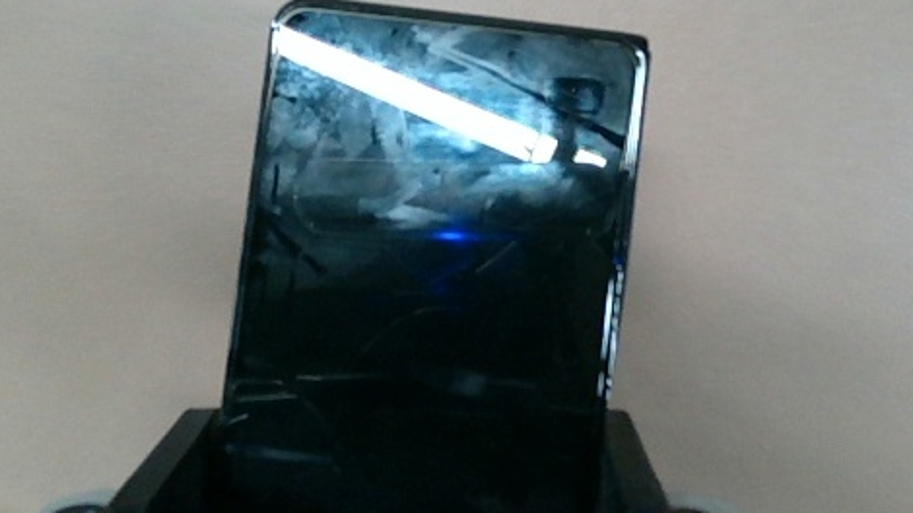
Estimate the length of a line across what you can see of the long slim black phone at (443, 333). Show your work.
Actual size ~ 7.0 cm
Edge pixels: (238, 309), (612, 353)
Size in the image = sqrt((612 - 238)**2 + (353 - 309)**2) = 377 px
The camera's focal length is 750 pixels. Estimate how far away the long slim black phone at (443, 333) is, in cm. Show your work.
Distance from the camera = focal length * actual size / size in the image = 750 * 7.0 / 377 = 13.9 cm
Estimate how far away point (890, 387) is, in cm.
22.7
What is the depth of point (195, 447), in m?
0.137
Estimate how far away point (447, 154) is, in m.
0.139
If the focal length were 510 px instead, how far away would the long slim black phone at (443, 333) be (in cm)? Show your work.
Distance from the camera = focal length * actual size / size in the image = 510 * 7.0 / 377 = 9.5 cm
